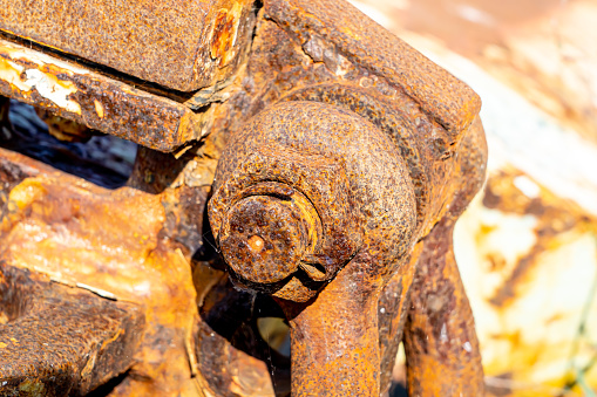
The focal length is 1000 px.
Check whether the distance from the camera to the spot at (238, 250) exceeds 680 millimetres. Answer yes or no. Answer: no
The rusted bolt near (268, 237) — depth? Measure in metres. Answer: Measured from the camera, the rusted bolt near (268, 237) is 0.493 metres away.
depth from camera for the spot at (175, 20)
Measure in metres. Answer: The estimated depth of the spot at (175, 20) from the camera is 0.545 metres.
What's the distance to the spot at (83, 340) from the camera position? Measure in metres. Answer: Along the camera's viewing axis, the spot at (83, 340) is 0.588 metres out.
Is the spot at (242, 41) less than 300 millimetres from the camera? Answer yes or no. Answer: no
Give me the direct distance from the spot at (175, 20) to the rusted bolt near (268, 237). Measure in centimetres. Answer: The estimated distance from the rusted bolt near (268, 237) to the spot at (175, 20) is 13.8 centimetres.
